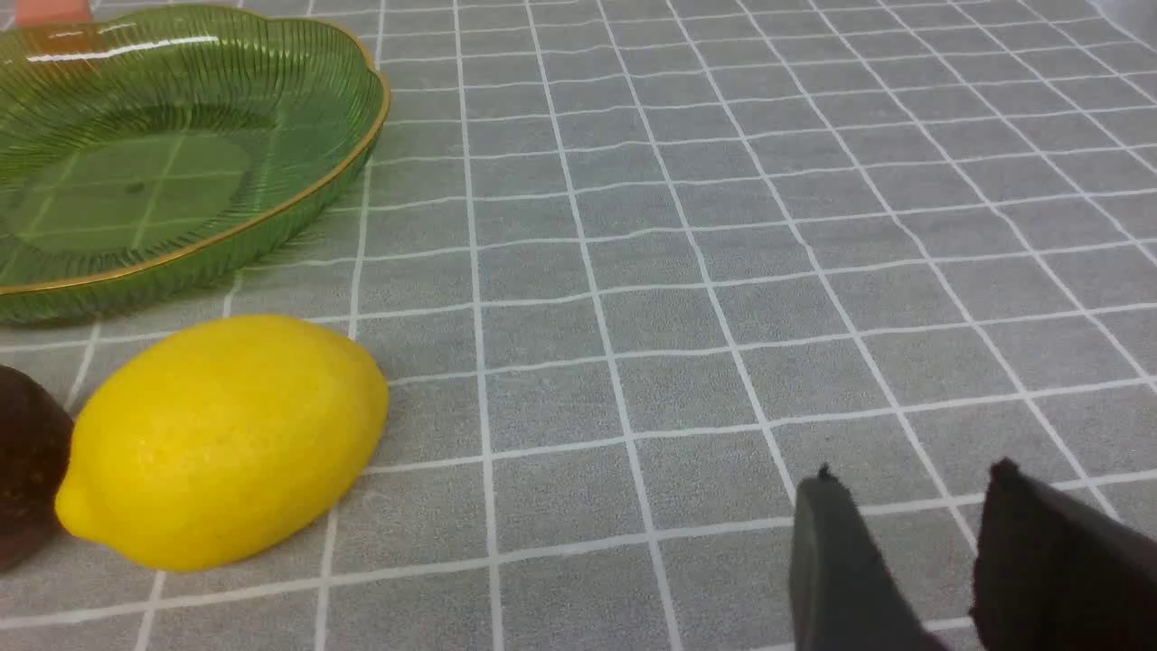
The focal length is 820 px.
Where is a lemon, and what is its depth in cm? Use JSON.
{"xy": [221, 438], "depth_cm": 21.3}
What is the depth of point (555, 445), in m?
0.275
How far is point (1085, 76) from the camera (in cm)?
48.5
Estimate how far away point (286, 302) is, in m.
0.328
